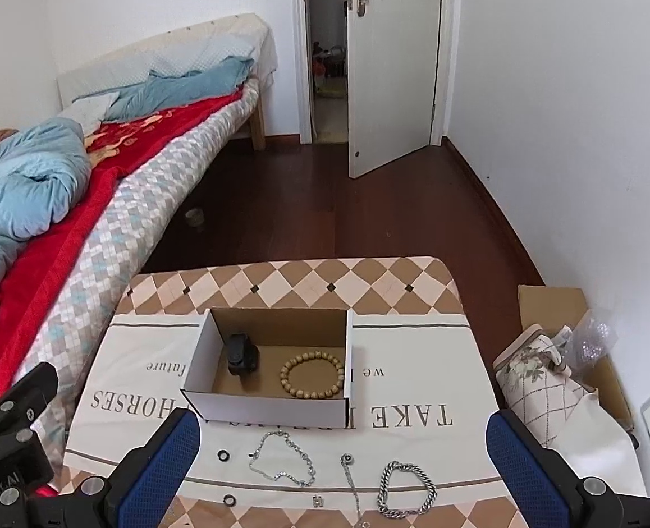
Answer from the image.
Operator: Which of the point at x=153, y=51 and the point at x=215, y=247 is at the front, depth-wise?
Robot: the point at x=215, y=247
Operator: Kindly provide the distance between the point at x=153, y=51 and the point at x=70, y=421. I need it in feet. A rough figure will do.
Robot: 7 ft
Operator: The point at x=332, y=39 or the point at x=323, y=146: which one is nearer the camera?
Robot: the point at x=323, y=146
Operator: Find the depth of the point at x=415, y=30. I need it in feet. A rough figure will do.
Robot: 5 ft
Operator: Say whether the point at x=70, y=421 sits closer to the lens than the point at x=234, y=148 does.
Robot: yes
Operator: Estimate how far the point at x=323, y=146 lies from the point at x=234, y=148 in the physical scene. I need it in feet. A rough figure will do.
Robot: 2 ft
